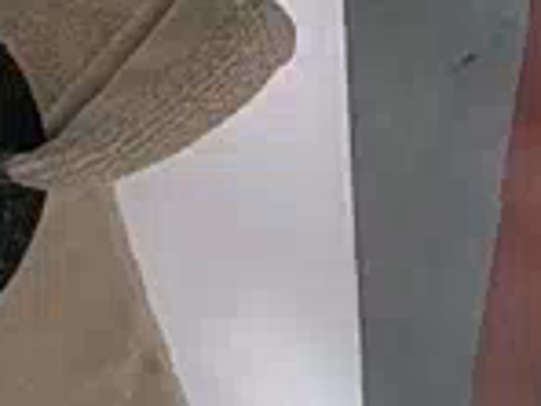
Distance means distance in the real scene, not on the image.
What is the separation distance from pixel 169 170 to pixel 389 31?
1559mm

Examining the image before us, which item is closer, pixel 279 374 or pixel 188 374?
pixel 188 374

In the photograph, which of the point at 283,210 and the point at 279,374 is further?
the point at 279,374

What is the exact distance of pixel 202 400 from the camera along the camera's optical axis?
0.695 m

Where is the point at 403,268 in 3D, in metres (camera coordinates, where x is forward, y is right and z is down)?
(2.698, 0.457, 0.223)

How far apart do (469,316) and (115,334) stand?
2.960 metres

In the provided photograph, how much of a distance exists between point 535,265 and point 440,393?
2.383ft

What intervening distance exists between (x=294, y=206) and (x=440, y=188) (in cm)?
204.2

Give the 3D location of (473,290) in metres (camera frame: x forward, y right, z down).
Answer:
(3.232, 0.835, 0.359)

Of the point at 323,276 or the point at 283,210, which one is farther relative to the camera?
the point at 323,276

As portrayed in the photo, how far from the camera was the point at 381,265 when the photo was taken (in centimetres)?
257.9

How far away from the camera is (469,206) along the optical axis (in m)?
2.814

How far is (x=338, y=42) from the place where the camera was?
0.570 meters

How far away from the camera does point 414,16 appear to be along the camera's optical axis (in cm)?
203.3

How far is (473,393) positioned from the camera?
3888mm

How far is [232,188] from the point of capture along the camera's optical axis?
0.577m

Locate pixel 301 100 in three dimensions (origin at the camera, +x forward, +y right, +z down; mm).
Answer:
(578, 23, -75)

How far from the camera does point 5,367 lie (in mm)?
492

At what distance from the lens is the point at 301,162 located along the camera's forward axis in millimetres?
616

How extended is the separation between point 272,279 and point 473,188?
2.230 m

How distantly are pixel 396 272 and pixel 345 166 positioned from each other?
2068mm
